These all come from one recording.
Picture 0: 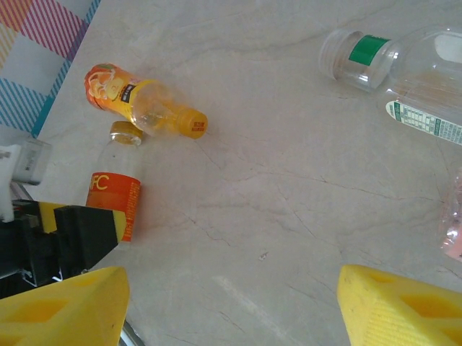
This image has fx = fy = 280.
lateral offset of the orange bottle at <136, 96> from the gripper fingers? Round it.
Left by 0.11 m

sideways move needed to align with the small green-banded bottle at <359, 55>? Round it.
Right by 0.10 m

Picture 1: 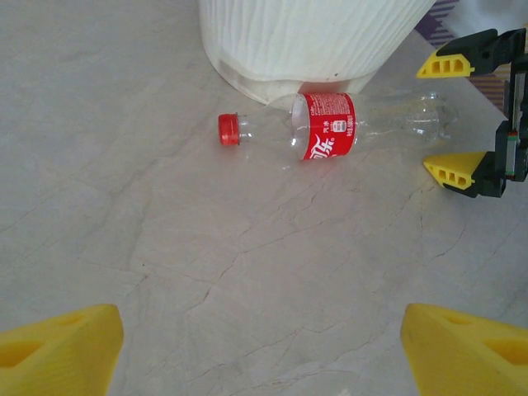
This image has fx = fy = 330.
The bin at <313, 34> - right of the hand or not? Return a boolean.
True

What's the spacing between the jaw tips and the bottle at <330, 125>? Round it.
0.24 m

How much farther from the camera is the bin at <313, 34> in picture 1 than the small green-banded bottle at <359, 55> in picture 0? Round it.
0.04 m

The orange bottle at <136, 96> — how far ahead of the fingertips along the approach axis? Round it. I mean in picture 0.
0.26 m

